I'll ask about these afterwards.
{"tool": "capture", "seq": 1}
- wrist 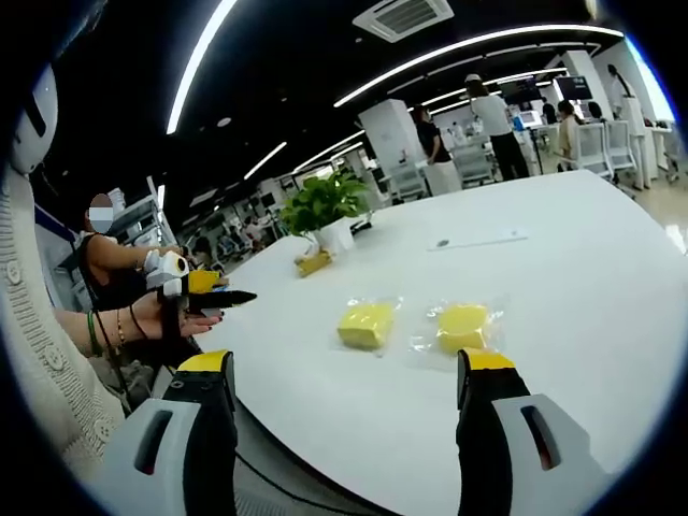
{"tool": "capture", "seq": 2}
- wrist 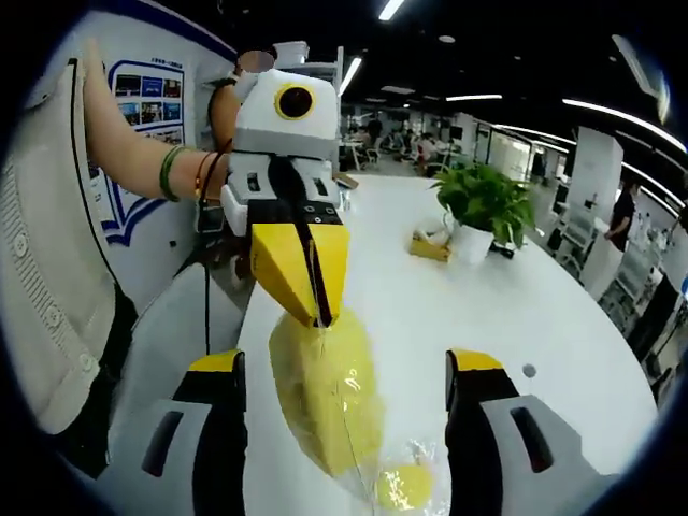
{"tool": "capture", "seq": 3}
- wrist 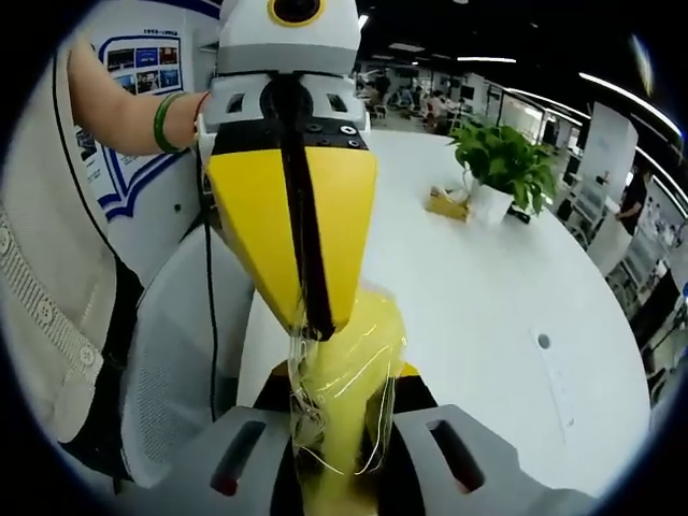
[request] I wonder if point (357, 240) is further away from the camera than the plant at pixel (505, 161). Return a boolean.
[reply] False
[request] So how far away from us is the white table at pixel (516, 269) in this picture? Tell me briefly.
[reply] Roughly 18.9 inches from the viewpoint.
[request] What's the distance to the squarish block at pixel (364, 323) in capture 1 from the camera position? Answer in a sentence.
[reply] The camera is 14.9 inches from the squarish block at pixel (364, 323) in capture 1.
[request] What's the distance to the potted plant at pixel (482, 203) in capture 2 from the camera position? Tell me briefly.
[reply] About 21.0 inches.
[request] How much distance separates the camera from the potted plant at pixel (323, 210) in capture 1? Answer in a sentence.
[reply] That's 31.3 inches.
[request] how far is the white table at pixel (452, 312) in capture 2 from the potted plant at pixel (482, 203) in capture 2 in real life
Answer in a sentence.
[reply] The distance is about 12.1 inches.
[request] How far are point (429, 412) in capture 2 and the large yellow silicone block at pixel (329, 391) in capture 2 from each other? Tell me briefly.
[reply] About 12.6 inches, straight-line.
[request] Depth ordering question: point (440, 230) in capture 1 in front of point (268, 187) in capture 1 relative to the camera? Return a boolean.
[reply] True
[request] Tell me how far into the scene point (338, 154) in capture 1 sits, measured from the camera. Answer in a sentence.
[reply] I'd estimate 207.8 inches.
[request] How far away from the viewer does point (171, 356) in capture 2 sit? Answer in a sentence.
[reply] The depth is 10.5 inches.
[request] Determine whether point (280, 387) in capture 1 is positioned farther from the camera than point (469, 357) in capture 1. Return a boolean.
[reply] True
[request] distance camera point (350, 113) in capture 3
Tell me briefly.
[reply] Around 3.7 inches.
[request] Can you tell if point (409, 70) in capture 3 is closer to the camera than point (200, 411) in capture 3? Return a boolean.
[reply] False
